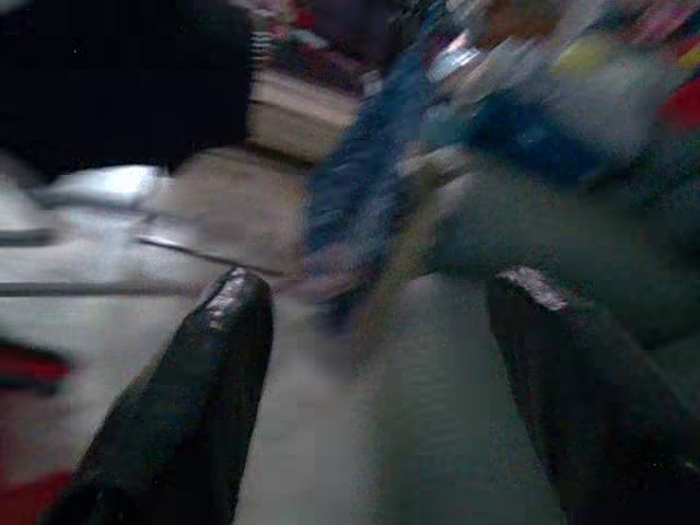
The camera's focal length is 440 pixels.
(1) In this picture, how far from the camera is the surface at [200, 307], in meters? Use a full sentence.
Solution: The z-distance from the camera to the surface at [200, 307] is 0.077 m.
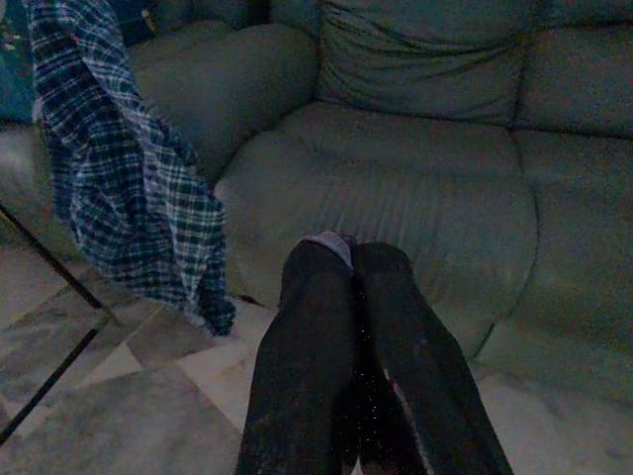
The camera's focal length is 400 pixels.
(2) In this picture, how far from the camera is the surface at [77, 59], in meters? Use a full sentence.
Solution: The z-distance from the camera to the surface at [77, 59] is 0.392 m.
